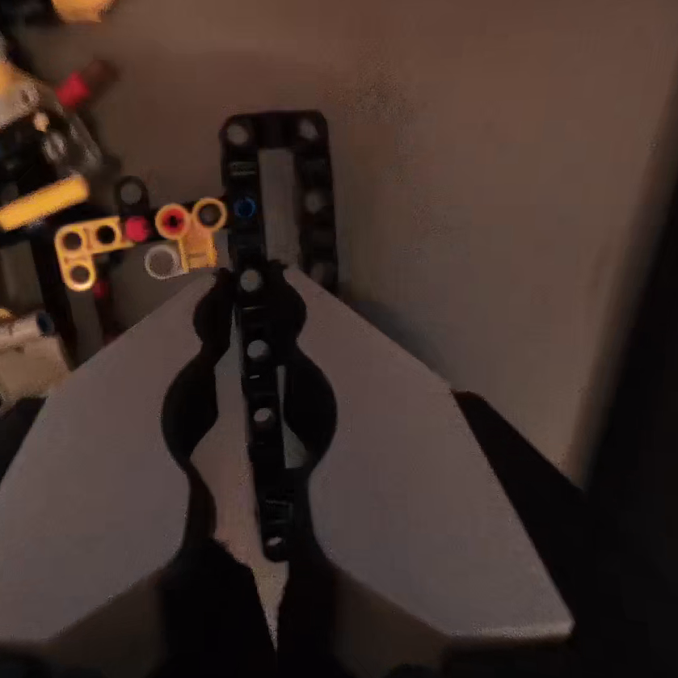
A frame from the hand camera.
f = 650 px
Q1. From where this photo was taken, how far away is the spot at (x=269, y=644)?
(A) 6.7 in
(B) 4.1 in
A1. A

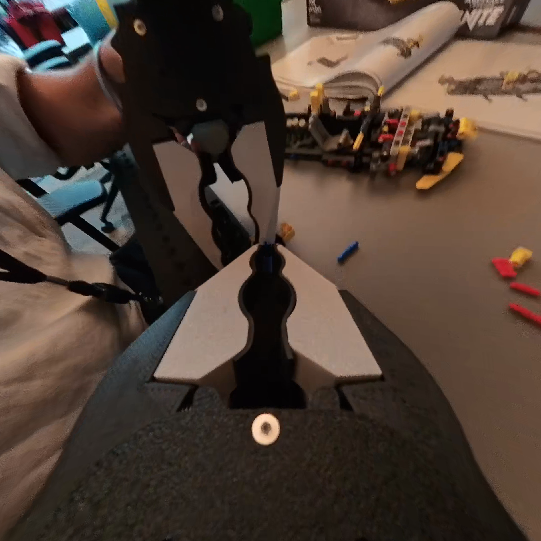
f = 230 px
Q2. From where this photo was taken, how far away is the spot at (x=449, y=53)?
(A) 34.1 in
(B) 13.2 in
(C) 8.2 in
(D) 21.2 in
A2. B

